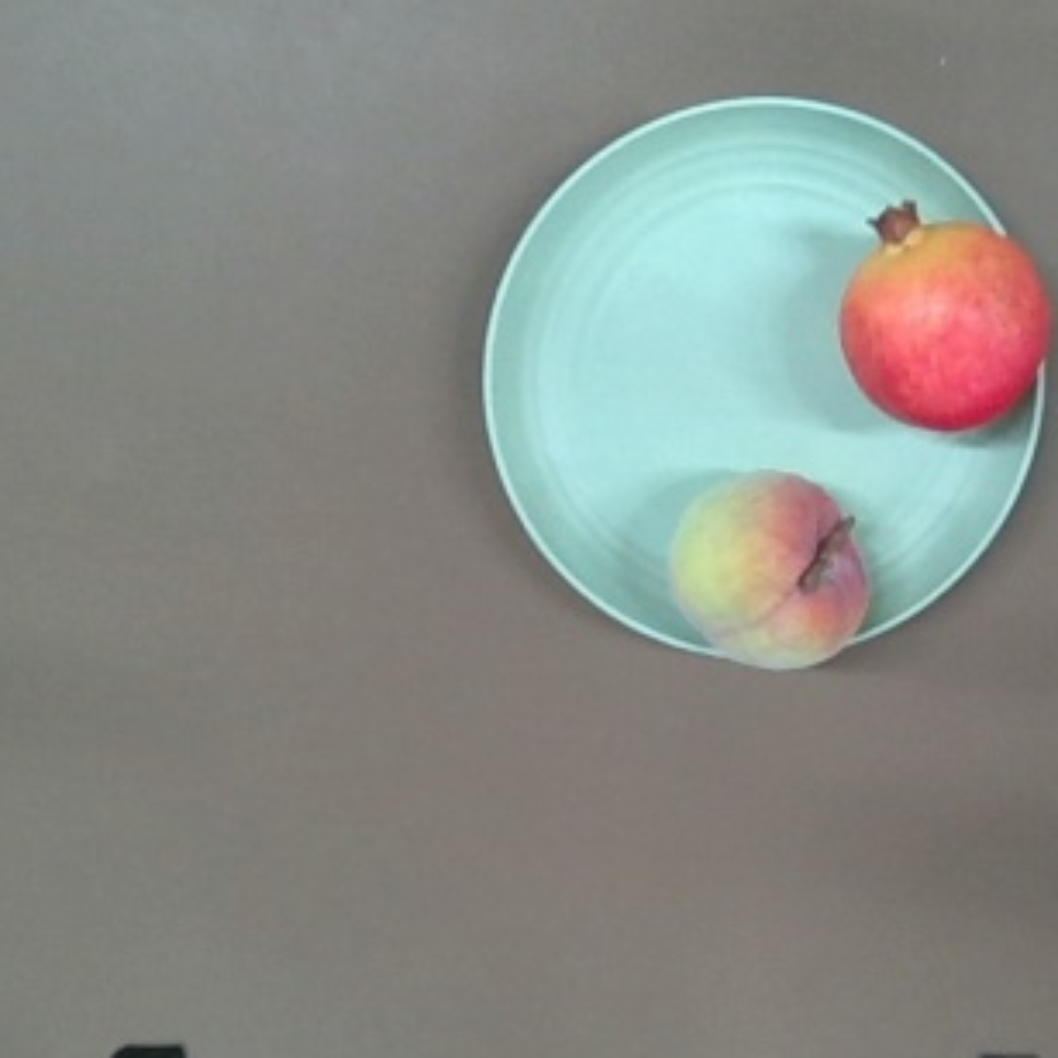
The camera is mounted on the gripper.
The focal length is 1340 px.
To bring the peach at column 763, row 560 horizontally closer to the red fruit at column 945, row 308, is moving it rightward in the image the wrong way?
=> no
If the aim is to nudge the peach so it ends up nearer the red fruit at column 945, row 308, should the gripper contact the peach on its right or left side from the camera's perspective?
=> left
